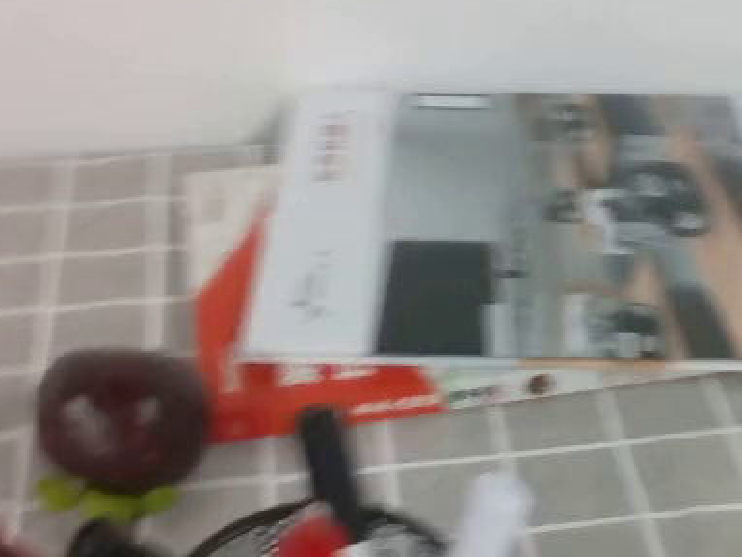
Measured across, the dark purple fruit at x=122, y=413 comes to 0.06 meters.
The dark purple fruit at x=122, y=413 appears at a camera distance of 0.42 meters.
